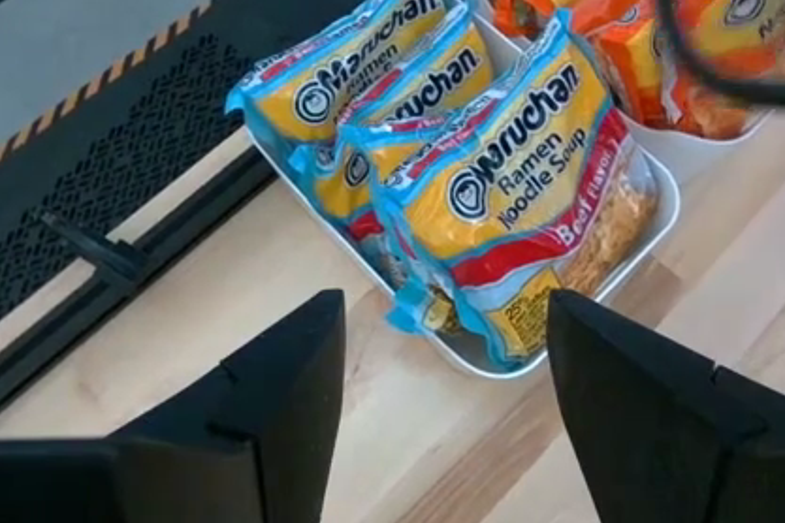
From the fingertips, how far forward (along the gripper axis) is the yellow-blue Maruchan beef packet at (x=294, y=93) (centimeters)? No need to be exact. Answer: Around 20 centimeters to go.
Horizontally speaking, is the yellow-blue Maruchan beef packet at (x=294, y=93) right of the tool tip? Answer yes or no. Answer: No
